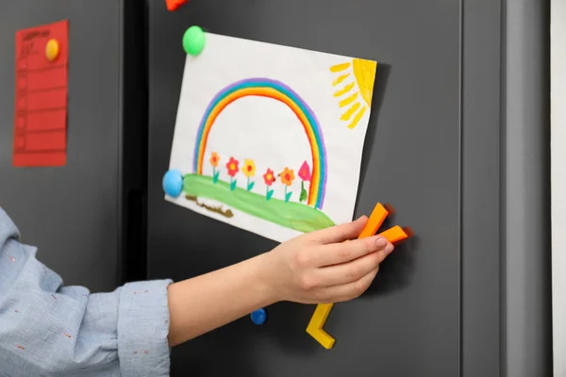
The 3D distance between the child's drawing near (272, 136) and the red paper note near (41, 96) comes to 41.8 cm.
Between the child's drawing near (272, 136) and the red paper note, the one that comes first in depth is the child's drawing.
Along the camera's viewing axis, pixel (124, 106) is 114.4 cm out.
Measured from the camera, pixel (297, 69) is 94.0 cm away.
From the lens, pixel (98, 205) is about 116.8 cm away.
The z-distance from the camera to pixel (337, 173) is 91.1 cm.
